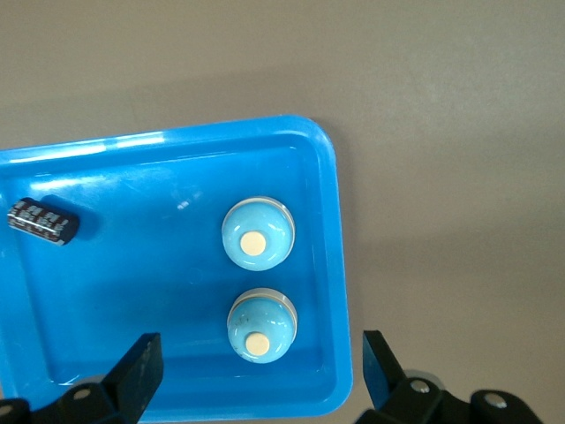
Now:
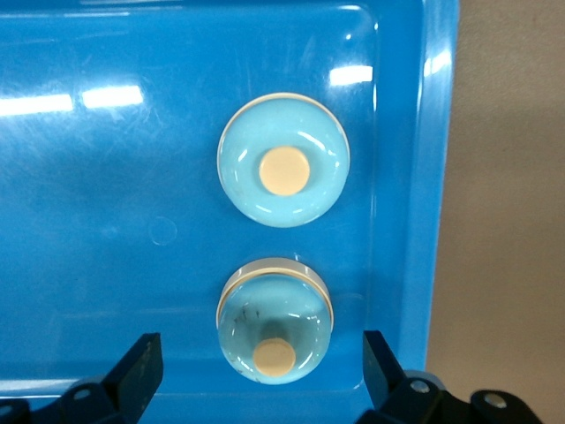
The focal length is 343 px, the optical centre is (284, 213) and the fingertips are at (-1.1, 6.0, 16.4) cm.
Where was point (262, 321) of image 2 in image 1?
[250, 324]
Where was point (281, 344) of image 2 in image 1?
[260, 336]
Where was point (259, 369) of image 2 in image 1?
[249, 352]
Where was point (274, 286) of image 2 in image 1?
[257, 304]
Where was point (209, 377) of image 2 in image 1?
[225, 365]
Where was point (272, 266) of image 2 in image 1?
[256, 292]
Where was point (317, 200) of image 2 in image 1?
[273, 256]
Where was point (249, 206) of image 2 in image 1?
[239, 261]
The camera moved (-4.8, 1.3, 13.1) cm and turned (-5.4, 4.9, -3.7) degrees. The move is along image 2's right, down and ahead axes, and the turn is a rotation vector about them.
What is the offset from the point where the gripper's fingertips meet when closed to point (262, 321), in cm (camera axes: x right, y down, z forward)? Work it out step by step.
Same point in image 1: (250, 324)
Lens distortion: small
With the camera's turn undone = (250, 324) rotated by (5.4, -4.9, 3.7) degrees = (215, 287)
Shift in x = 215 − 262 = -47 px
Pixels from centre = 215 − 284 = -69 px
Depth = (focal length × move right − pixels from centre × move ahead) / shift = (343 × (-4.8) − (-69) × 13.1) / (-47) = (-1646.4 − (-903.9)) / (-47) = -742.5 / (-47) = 15.8 cm
Right of the camera = (x − centre x) × depth / focal length = (262 − 284) × 15.8 / 343 = -1.0 cm
Down from the camera = (y − centre y) × depth / focal length = (321 − 213) × 15.8 / 343 = 5.0 cm
From the fingertips = (right, down, depth) − fingertips = (-1.0, 5.0, 15.8) − (-1.1, 6.0, 16.4) = (0.1, -1.0, -0.6) cm
Between the fingers? yes
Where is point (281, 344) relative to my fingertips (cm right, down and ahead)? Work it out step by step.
Same point in image 1: (260, 336)
Lens distortion: small
With the camera's turn undone = (260, 336) rotated by (5.4, -4.9, 3.7) degrees = (225, 299)
Shift in x = 225 − 281 = -56 px
Pixels from centre = 225 − 284 = -59 px
Depth = (focal length × move right − pixels from centre × move ahead) / shift = (343 × (-4.8) − (-59) × 13.1) / (-56) = (-1646.4 − (-772.9)) / (-56) = -873.5 / (-56) = 15.6 cm
Right of the camera = (x − centre x) × depth / focal length = (281 − 284) × 15.6 / 343 = -0.1 cm
Down from the camera = (y − centre y) × depth / focal length = (344 − 213) × 15.6 / 343 = 6.0 cm
From the fingertips = (right, down, depth) − fingertips = (-0.1, 6.0, 15.6) − (-1.1, 6.0, 16.4) = (1.0, 0.0, -0.8) cm
Between the fingers? yes
